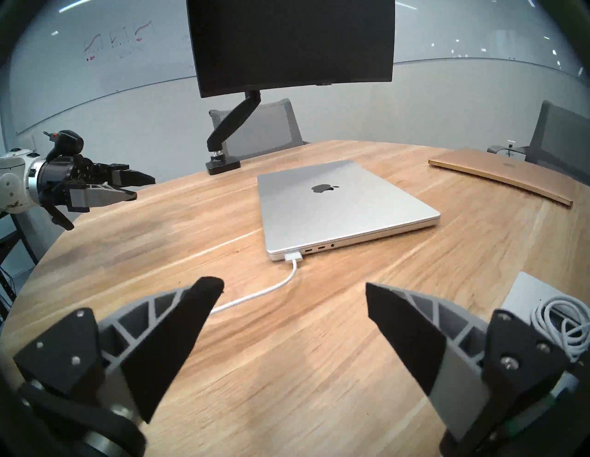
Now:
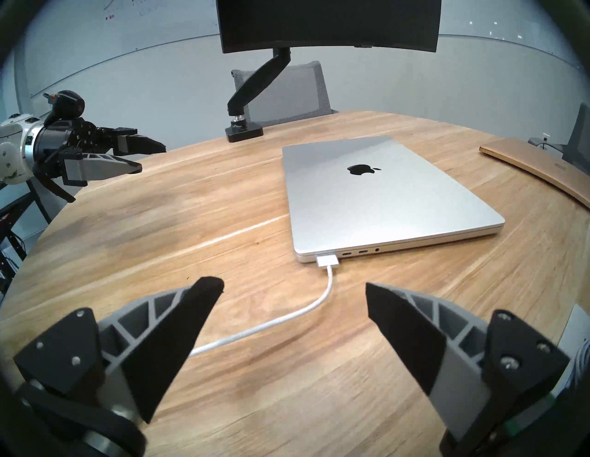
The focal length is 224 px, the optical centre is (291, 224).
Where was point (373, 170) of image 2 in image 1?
[332, 187]
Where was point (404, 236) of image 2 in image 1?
[353, 232]
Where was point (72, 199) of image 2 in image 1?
[71, 226]
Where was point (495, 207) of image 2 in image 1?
[436, 206]
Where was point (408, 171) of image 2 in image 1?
[362, 185]
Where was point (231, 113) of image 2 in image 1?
[210, 149]
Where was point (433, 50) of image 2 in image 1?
[390, 80]
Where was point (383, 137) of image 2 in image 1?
[343, 161]
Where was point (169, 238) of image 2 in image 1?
[161, 254]
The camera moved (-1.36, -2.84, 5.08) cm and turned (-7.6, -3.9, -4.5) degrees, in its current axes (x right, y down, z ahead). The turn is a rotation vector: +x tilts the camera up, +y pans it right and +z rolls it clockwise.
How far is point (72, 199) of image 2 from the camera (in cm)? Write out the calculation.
In image 1: (71, 226)
Lens distortion: too large to triangulate
Depth by eye ≈ 27.4 cm
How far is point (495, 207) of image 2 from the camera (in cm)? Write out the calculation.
In image 1: (436, 206)
Lens distortion: too large to triangulate
Depth by eye ≈ 24.1 cm
